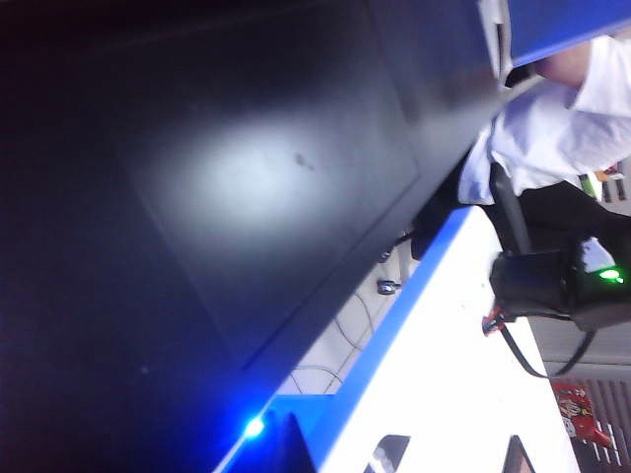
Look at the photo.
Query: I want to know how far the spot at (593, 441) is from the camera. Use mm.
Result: 2349
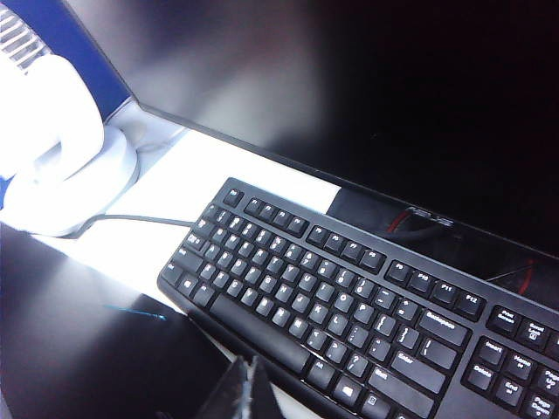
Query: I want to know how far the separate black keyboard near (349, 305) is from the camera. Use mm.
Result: 334
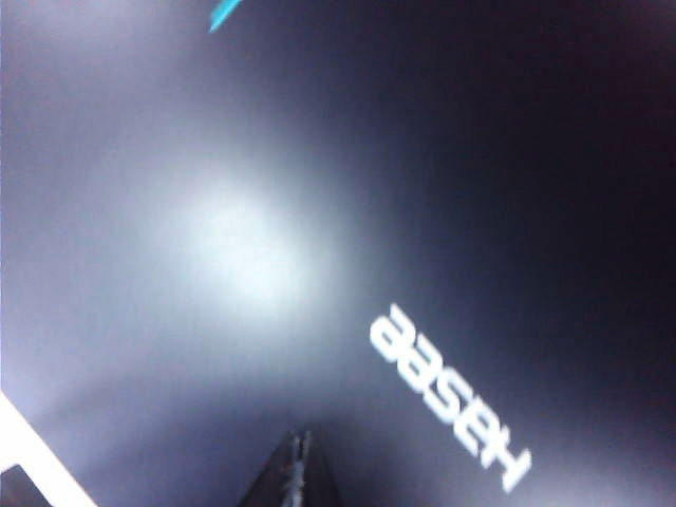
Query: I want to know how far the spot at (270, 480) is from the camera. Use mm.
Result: 80
